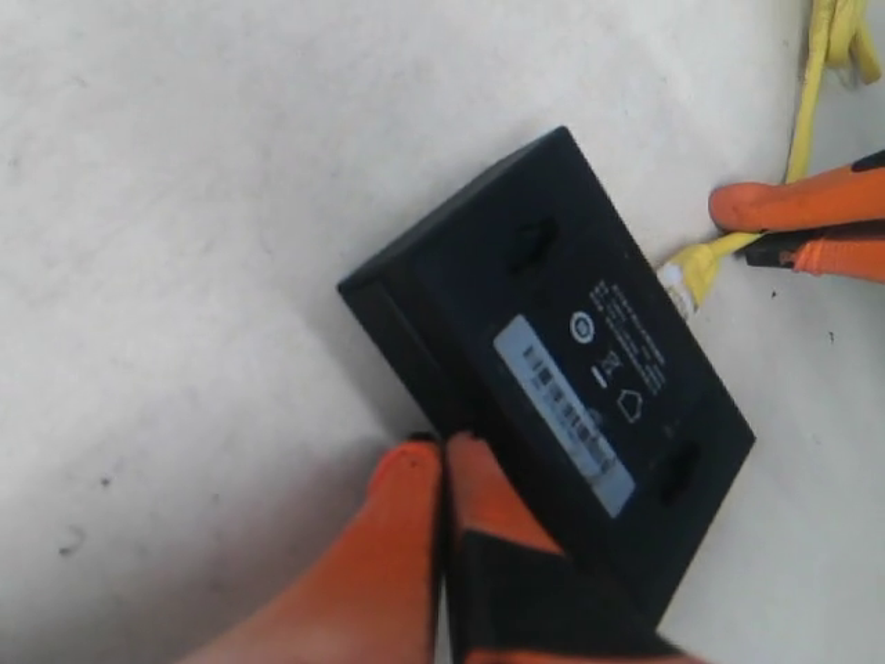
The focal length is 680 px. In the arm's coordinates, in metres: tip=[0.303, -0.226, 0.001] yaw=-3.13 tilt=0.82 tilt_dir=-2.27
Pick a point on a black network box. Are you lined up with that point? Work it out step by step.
Black network box: at (555, 347)
Going straight down, the gripper lands at: (450, 482)
Error right in the image ≈ 0.007 m
Error up in the image ≈ 0.022 m
Image right, in the arm's axes = (cos(yaw), sin(yaw)) = (cos(-3.13), sin(-3.13)) = (-1.000, -0.012)
Image up, in the arm's axes = (-sin(yaw), cos(yaw)) = (0.012, -1.000)
Move = error right * image right + error up * image up = 0.007 * (-1.000, -0.012) + 0.022 * (0.012, -1.000) = (-0.007, -0.022) m
New position = tip + move = (0.303, -0.226) + (-0.007, -0.022) = (0.296, -0.248) m
Distance to move = sqrt((-0.007)^2 + (-0.022)^2) = 0.023 m
Lined up (within 0.02 m)? 0.023 >= 0.02, so no
